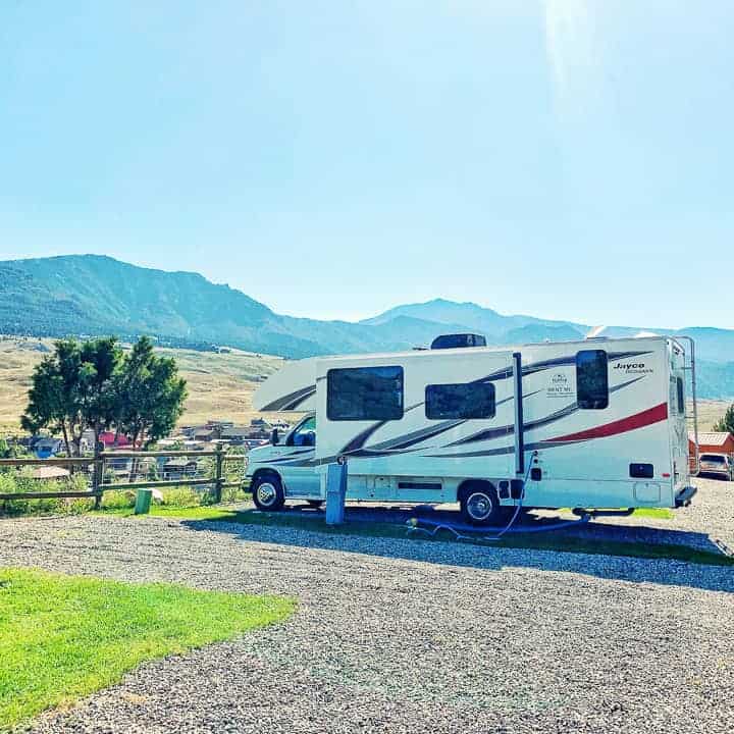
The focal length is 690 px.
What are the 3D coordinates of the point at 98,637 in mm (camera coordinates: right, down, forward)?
(-2027, 2042, 5227)

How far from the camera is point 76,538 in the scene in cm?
1010

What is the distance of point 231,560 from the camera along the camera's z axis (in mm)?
8680

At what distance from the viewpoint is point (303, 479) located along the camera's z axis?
13766mm

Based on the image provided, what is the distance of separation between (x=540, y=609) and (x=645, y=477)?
5007 mm

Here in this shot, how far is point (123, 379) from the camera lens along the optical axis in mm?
43656

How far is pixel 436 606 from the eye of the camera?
6.60m

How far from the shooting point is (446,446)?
1220 cm

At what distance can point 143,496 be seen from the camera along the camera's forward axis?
1323 centimetres

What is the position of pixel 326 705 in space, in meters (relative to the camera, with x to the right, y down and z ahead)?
(-0.24, 2.03, 4.14)

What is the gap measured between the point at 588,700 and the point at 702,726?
642 millimetres

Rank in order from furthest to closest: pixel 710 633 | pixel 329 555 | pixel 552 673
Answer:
1. pixel 329 555
2. pixel 710 633
3. pixel 552 673

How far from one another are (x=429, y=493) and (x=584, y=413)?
3.09 meters

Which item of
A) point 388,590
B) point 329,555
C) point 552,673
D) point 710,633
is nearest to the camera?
point 552,673

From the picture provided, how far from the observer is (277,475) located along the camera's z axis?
14.1 meters

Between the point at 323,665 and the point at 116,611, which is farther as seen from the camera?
the point at 116,611

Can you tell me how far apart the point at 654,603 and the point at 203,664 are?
4.48m

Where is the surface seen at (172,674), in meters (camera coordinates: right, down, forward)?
(-1.29, 2.04, 4.59)

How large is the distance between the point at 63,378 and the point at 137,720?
136 feet

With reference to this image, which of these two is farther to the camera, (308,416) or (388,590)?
(308,416)

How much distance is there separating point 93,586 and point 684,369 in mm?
10034

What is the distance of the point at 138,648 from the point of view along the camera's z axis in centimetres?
498

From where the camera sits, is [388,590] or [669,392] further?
[669,392]
